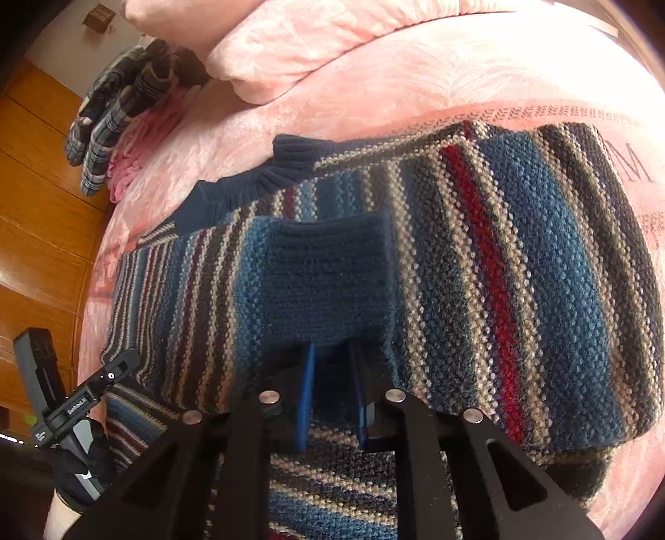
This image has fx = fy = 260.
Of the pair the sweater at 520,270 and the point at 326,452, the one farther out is the point at 326,452.
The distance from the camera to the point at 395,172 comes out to 13.4 centimetres.
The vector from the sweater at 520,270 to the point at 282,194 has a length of 15.3 centimetres.
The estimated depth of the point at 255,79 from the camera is 24.2 centimetres.
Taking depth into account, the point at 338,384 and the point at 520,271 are 9.9 centimetres apart.
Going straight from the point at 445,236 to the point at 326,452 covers 12.4 centimetres.
